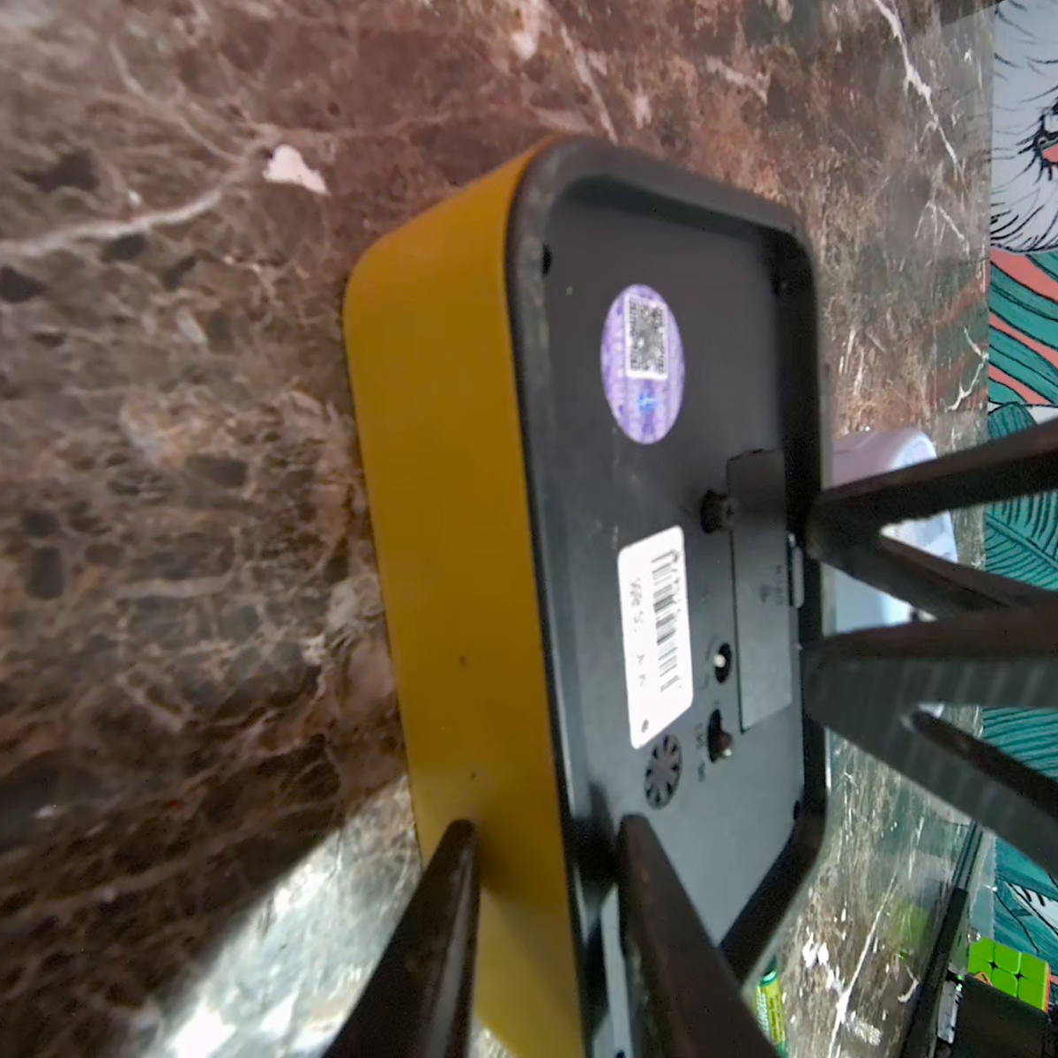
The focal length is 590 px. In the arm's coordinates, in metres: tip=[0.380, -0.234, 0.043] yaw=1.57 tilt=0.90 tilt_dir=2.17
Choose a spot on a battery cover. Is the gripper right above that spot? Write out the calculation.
Battery cover: pixel (761, 585)
Going straight down, the gripper lands at: (542, 849)
Offset right in the image: about 0.055 m
Offset up in the image: about 0.036 m
Image right, in the arm's axes = (cos(yaw), sin(yaw)) = (cos(1.57), sin(1.57)) = (0.001, 1.000)
Image up, in the arm's axes = (-sin(yaw), cos(yaw)) = (-1.000, 0.001)
Move = offset right * image right + offset up * image up = 0.055 * (0.001, 1.000) + 0.036 * (-1.000, 0.001) = (-0.036, 0.055) m
New position = tip + move = (0.380, -0.234) + (-0.036, 0.055) = (0.344, -0.179) m
Length of the move = sqrt((-0.036)^2 + 0.055^2) = 0.066 m
Lined up (within 0.02 m)? 0.066 >= 0.02, so no
